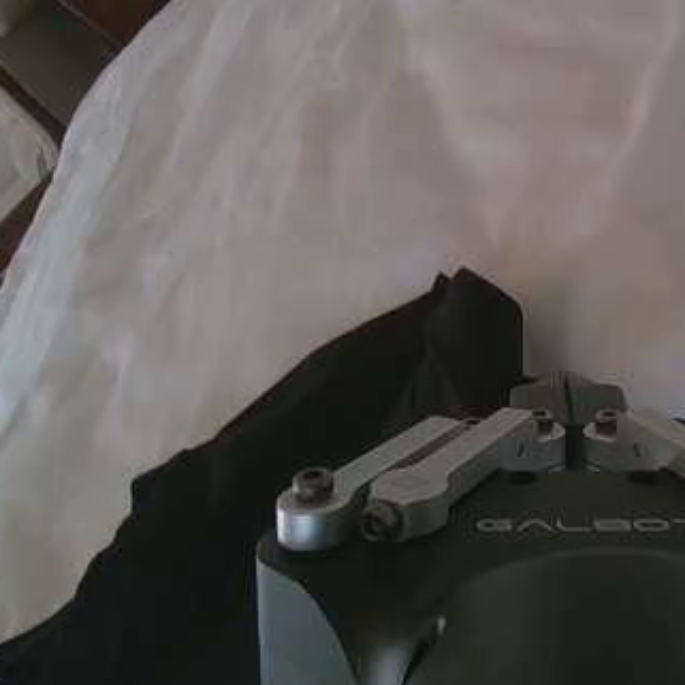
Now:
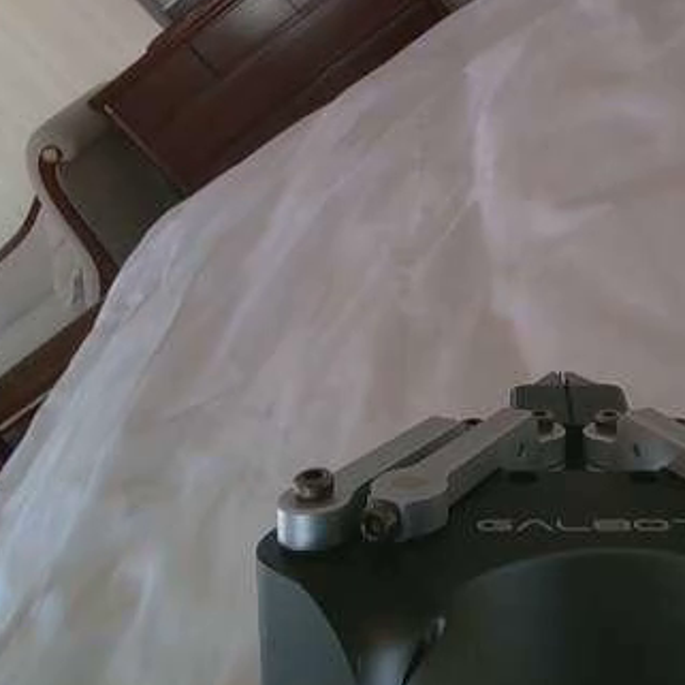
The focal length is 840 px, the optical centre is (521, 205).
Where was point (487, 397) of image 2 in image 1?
[404, 145]
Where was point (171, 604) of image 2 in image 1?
[143, 375]
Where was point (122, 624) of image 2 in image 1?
[103, 400]
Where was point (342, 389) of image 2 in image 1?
[276, 169]
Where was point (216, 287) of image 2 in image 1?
[157, 116]
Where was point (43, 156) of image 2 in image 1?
out of view
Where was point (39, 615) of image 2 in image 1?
[30, 411]
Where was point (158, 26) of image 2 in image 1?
out of view
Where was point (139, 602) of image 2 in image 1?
[115, 381]
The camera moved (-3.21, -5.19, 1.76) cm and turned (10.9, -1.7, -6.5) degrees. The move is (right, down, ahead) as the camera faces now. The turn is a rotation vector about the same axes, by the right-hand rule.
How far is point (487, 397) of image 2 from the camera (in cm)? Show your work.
Match in image 1: (404, 145)
Lens distortion: small
With the camera's turn undone = (404, 145) rotated by (-10.9, 1.7, 6.5) degrees = (427, 293)
Shift in y = 293 - 397 = -104 px
Pixels from centre = 293 - 205 = 88 px
Depth = (focal length · move down - pixels from centre · move ahead) / shift = (840 · (-5.19) - 88 · 1.76) / (-104) = (-4359.6 - 154.88) / (-104) = -4514.48 / (-104) = 43.4 cm
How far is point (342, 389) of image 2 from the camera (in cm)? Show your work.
Match in image 1: (276, 169)
Lens distortion: small
With the camera's turn undone = (276, 169) rotated by (-10.9, 1.7, 6.5) degrees = (298, 303)
Shift in y = 303 - 389 = -86 px
Pixels from centre = 303 - 205 = 98 px
Depth = (focal length · move down - pixels from centre · move ahead) / shift = (840 · (-5.19) - 98 · 1.76) / (-86) = (-4359.6 - 172.48) / (-86) = -4532.08 / (-86) = 52.7 cm
